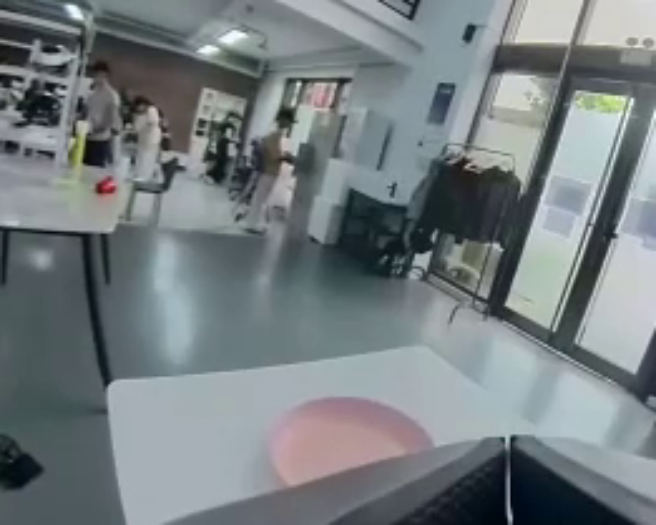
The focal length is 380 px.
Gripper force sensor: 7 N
> Does the gap between the lens and the point at (x=410, y=84) exceed 3 m? Reply YES or NO.
YES.
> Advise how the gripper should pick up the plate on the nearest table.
Grip it gently by the rim and keep it level while lifting.
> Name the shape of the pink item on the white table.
Round and shallow
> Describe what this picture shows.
A tilted view of a bright indoor workspace shows white tables, a pink plate, a rack of dark clothes by glass doors, and people in the background.
> What's the camera depth reading for the pink plate seen at (x=353, y=435)?
0.63 m.
> Is it more than 2 m from the camera to the point at (x=335, y=312)? Reply YES or NO.
YES.
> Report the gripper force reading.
The gripper force sensor reads 7 N.
